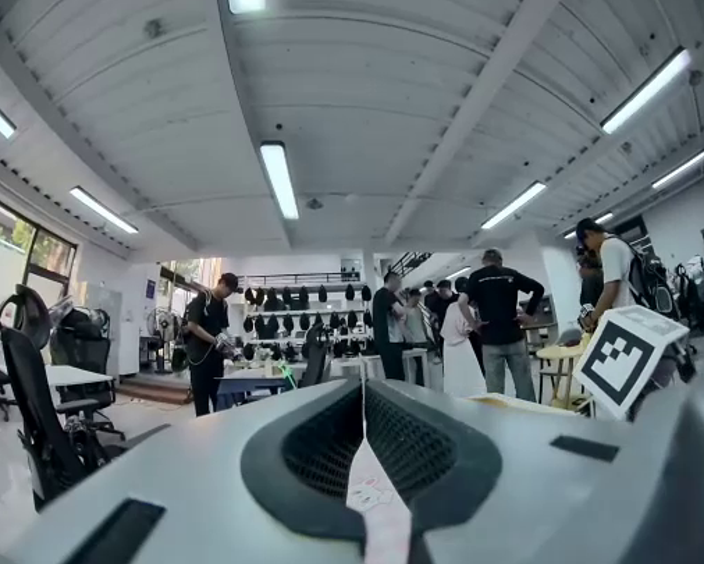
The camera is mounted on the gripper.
further back: the spot at (376, 194) or the spot at (487, 216): spot at (487, 216)
depth of the spot at (423, 202) (meters): 3.11
excess range of the spot at (336, 307) relative to the spot at (317, 327) (meters): 1.93
viewer distance to the spot at (480, 222) (meters): 3.81
point-to-point distance the spot at (379, 160)–the spot at (317, 327) (meters): 1.97
the spot at (379, 160) distance to camera (meters): 2.23
